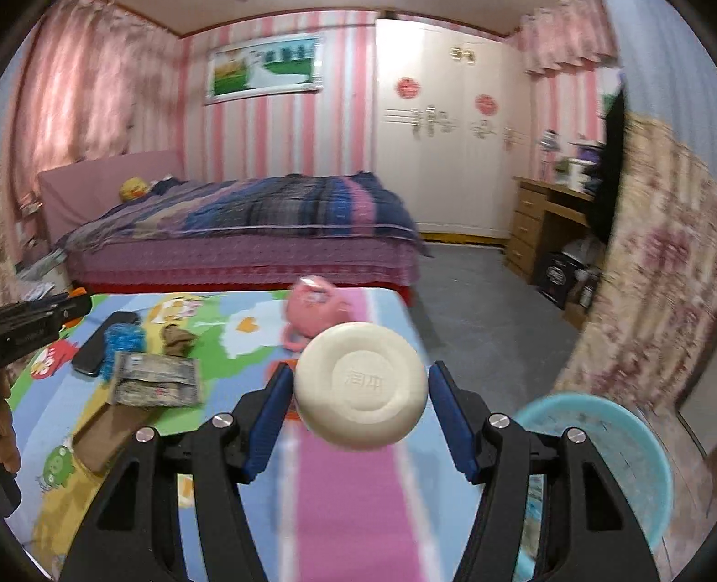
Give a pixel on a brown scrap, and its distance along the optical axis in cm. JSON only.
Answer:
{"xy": [175, 339], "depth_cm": 30.9}

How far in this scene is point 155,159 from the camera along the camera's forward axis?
83.71 inches

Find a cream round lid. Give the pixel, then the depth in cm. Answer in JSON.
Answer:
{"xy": [360, 385], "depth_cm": 11.1}

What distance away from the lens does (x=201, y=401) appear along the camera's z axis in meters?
0.267

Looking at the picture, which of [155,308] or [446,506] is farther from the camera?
[155,308]

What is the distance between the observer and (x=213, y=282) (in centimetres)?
113.8

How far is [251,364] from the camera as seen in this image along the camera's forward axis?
1.085ft

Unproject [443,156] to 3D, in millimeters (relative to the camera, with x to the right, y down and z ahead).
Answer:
(751, -1196, 2212)

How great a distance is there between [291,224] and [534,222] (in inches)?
63.94

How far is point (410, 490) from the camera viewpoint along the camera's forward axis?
192mm

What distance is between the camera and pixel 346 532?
157mm

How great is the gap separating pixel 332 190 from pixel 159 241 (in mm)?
929

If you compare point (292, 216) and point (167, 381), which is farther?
point (292, 216)

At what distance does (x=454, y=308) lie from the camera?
57.86 inches

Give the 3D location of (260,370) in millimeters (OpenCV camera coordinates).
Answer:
(-121, 97, 323)

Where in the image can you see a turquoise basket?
(631, 449)

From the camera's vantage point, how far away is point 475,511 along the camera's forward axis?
0.545ft

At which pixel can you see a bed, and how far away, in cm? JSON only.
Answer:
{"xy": [248, 230], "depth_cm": 105.3}

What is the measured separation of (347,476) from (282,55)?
134.38 inches

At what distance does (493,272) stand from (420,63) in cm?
191.6
